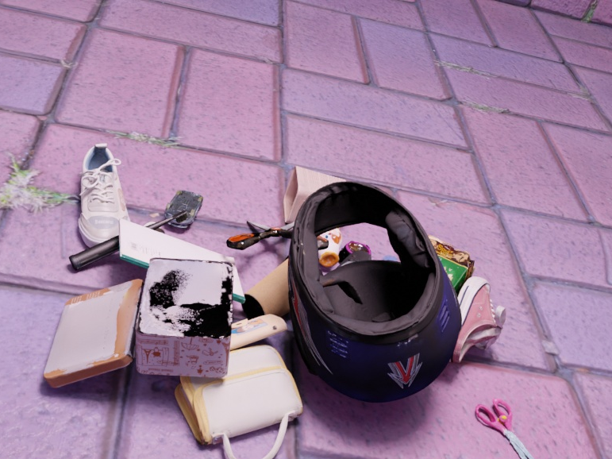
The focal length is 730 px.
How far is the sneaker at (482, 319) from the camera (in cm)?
124.0
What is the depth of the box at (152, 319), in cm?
103.8
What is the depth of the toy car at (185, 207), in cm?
135.8
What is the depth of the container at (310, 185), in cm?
143.5
